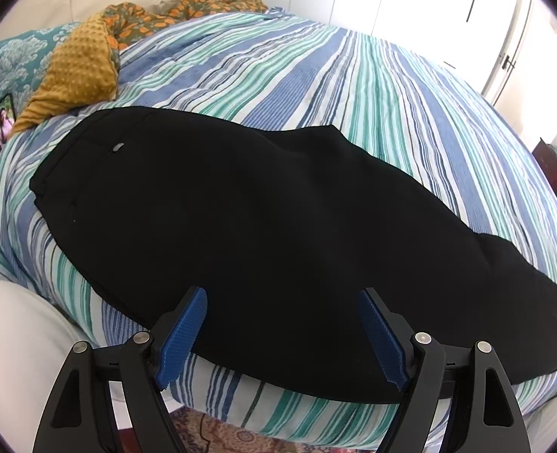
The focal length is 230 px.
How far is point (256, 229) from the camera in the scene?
0.157m

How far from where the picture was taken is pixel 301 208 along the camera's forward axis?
0.178 metres

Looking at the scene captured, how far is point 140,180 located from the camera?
152mm

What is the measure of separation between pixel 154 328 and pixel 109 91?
457 millimetres

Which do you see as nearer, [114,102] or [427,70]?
[114,102]

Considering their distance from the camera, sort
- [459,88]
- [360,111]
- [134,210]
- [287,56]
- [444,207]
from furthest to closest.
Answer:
[459,88]
[287,56]
[360,111]
[444,207]
[134,210]

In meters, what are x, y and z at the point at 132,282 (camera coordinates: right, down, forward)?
(-0.088, 0.034, 0.118)

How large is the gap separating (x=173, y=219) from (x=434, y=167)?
34.3cm

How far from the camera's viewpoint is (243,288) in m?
0.135

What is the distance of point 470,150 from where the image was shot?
1.114ft

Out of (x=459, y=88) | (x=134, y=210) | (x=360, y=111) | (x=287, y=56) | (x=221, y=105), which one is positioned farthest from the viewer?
(x=459, y=88)

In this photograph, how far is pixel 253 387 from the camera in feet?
0.371

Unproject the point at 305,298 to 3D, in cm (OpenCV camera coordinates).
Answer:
(1.6, 4.4, 13.9)

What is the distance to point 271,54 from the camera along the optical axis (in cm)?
45.0

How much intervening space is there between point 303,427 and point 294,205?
0.159m

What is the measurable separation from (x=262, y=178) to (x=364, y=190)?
9.5cm

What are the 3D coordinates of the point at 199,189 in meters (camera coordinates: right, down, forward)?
(-0.056, -0.026, 0.158)

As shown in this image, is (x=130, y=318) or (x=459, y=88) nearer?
(x=130, y=318)

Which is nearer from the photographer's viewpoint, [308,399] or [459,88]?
[308,399]

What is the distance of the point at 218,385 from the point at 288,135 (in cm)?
22.9

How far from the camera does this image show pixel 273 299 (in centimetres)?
13.5

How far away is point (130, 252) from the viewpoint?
126 millimetres

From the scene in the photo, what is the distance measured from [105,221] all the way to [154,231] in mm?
41
